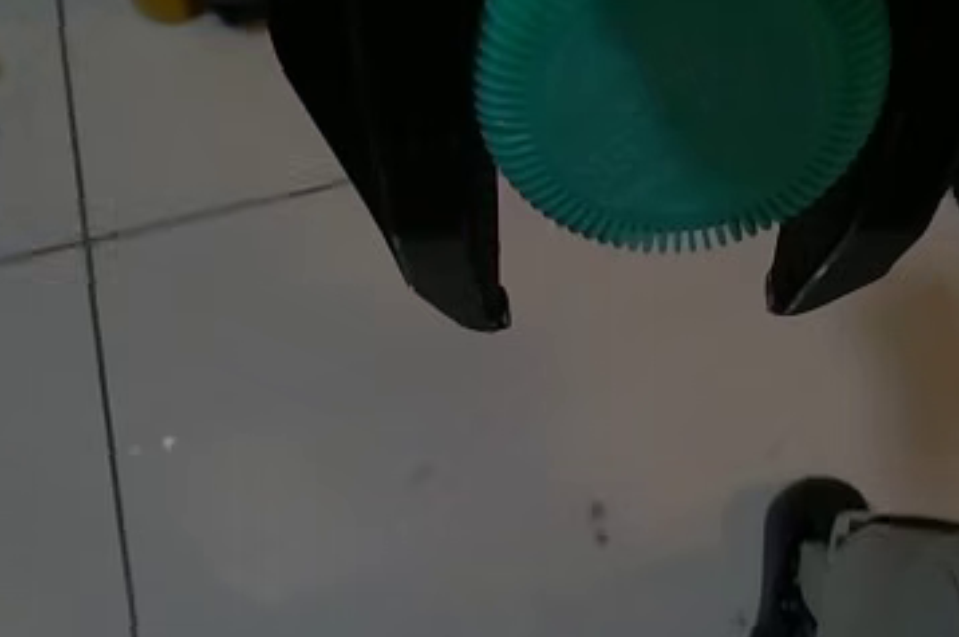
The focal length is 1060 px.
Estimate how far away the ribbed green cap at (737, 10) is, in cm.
7.0
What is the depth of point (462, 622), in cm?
61.6
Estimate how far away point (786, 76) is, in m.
0.070
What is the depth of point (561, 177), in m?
0.076
